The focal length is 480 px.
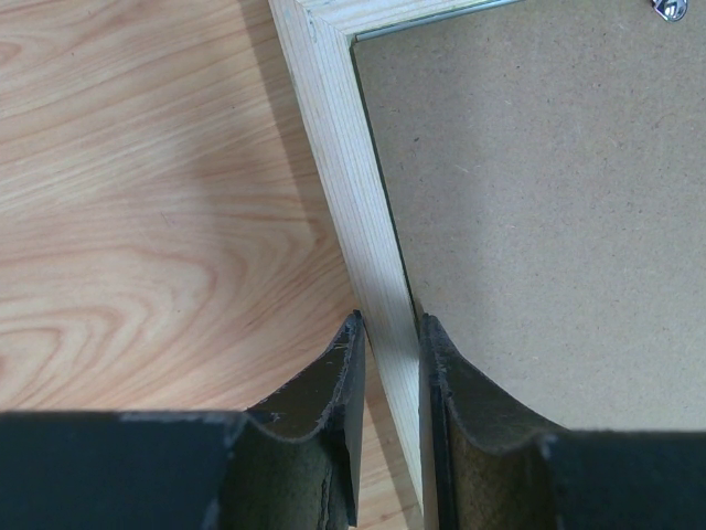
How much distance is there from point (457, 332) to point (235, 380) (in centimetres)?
7.7

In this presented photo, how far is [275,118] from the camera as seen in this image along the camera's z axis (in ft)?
0.445

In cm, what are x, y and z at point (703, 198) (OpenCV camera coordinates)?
(11.6, -2.2, 14.7)

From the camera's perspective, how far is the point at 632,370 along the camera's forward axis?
0.557 feet

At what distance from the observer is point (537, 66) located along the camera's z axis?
5.07 inches

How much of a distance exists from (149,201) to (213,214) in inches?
0.68

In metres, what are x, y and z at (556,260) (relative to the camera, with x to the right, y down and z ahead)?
(0.067, -0.002, 0.152)

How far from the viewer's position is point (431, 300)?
0.510 ft

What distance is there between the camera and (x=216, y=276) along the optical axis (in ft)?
0.494

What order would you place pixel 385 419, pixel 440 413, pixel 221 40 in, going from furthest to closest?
1. pixel 385 419
2. pixel 221 40
3. pixel 440 413

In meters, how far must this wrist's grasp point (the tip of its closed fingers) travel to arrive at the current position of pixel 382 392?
0.037

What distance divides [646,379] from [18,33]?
22.3 centimetres

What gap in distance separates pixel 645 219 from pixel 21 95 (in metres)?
0.182

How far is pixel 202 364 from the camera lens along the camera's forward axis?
161mm

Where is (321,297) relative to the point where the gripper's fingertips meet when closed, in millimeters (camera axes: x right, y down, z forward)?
(-23, -8, 8)

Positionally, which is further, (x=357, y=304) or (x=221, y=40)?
(x=357, y=304)

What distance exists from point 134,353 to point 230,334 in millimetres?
30

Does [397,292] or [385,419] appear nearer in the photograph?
[397,292]

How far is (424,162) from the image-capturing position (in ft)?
0.453

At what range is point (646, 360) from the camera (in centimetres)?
16.9

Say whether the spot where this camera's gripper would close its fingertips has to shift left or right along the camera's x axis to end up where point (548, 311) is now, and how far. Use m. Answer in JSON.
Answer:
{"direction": "right", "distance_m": 0.055}

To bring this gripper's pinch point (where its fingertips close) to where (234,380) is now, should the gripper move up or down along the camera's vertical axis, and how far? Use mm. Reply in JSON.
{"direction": "down", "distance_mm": 20}

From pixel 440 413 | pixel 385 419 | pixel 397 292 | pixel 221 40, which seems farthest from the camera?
pixel 385 419

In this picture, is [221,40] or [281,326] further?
[281,326]

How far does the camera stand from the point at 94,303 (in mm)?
149

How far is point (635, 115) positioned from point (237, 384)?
15.3 cm

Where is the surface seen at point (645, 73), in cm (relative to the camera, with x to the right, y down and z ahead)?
(8.5, -5.6, 13.1)
